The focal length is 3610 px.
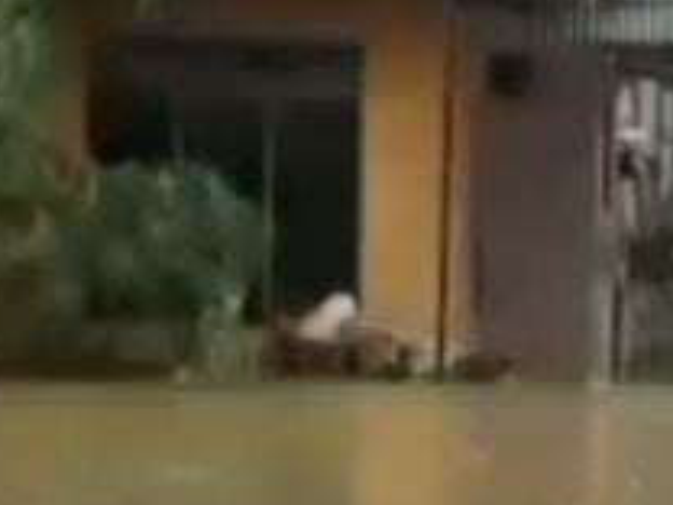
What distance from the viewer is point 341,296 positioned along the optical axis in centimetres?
2496

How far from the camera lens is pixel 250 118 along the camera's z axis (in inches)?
993

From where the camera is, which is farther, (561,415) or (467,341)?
(467,341)

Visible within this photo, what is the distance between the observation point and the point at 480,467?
1717 cm

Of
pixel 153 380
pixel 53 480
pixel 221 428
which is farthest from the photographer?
pixel 153 380

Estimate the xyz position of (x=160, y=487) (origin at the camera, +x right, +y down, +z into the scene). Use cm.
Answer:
(-77, 103, 1587)

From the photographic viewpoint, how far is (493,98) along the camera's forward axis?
85.4 ft

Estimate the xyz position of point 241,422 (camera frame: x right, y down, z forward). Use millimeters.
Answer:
(-521, 930, 19809)

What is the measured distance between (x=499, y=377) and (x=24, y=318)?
3197 mm

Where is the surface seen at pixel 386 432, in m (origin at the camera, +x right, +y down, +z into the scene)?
(0.27, 0.96, 19.25)

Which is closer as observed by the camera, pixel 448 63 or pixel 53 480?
pixel 53 480

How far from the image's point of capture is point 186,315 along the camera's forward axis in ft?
78.6

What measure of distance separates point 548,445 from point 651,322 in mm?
9324

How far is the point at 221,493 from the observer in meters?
15.6

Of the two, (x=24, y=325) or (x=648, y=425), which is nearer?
(x=648, y=425)

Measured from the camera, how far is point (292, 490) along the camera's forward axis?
1582 centimetres

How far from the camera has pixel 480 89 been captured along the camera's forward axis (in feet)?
84.1

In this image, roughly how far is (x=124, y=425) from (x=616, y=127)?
854cm

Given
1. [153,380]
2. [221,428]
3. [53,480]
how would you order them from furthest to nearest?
[153,380], [221,428], [53,480]

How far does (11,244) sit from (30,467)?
7109 mm

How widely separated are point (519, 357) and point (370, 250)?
165 centimetres

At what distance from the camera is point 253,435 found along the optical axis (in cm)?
1886

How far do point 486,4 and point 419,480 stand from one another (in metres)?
8.85
